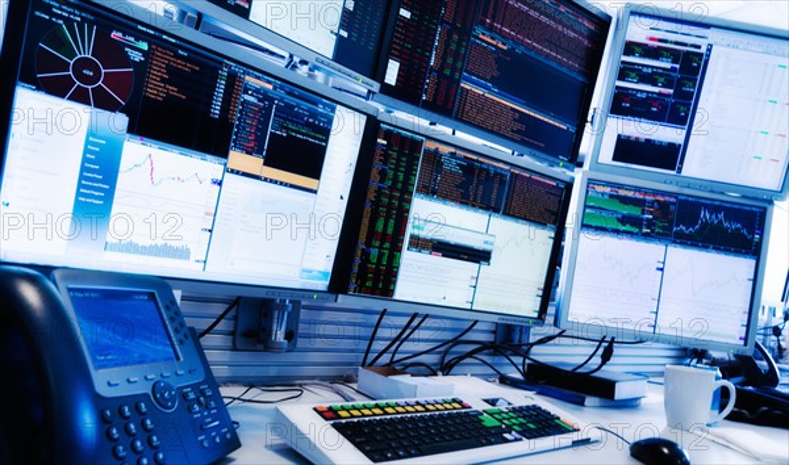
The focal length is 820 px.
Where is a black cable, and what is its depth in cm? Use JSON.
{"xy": [438, 346], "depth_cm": 154.4}
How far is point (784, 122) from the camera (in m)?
1.590
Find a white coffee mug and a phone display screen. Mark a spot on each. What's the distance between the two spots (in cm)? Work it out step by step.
White coffee mug: pixel (693, 397), depth: about 131.8 cm
Phone display screen: pixel (121, 327), depth: about 89.0 cm
Difference in the image plane: about 79.4 cm
Depth difference = 131.8 - 89.0 = 42.8 cm
Straight-line distance = sqrt(difference in the image plane^2 + depth difference^2) = sqrt(79.4^2 + 42.8^2) = 90.2 cm
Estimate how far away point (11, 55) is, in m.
0.897
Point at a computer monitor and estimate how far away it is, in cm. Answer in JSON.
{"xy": [453, 229], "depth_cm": 138.4}
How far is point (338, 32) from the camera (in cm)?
121.2
